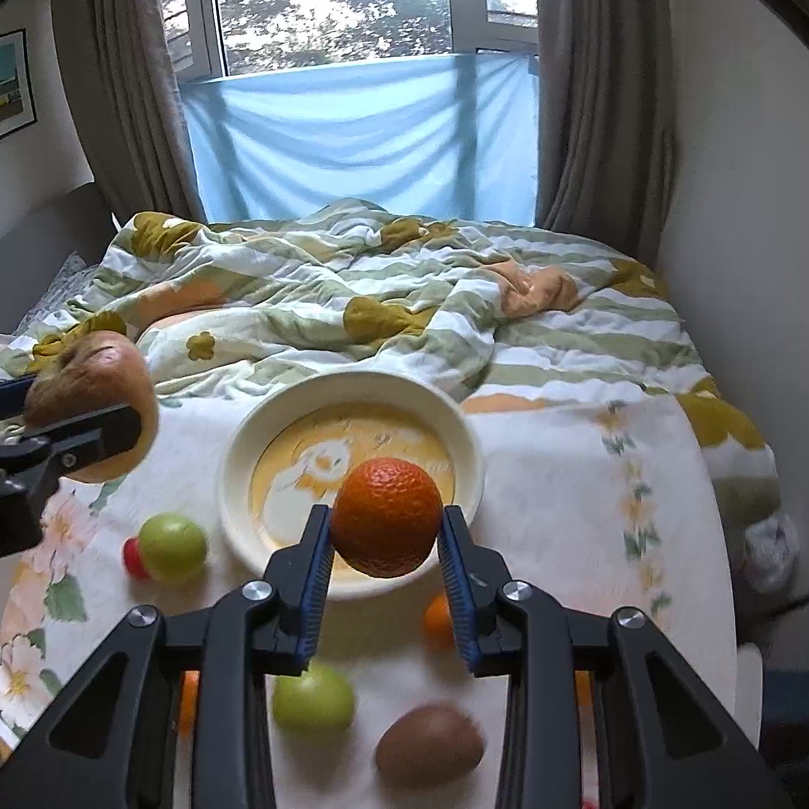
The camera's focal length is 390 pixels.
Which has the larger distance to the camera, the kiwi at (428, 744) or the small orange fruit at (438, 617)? The small orange fruit lies farther out.
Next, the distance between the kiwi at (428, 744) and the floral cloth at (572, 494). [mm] Around 216 mm, point to point.
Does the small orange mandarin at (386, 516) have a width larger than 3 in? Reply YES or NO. NO
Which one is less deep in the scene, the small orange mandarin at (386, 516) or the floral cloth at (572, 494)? the small orange mandarin
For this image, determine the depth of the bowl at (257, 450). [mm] The bowl at (257, 450) sits about 317 mm away.
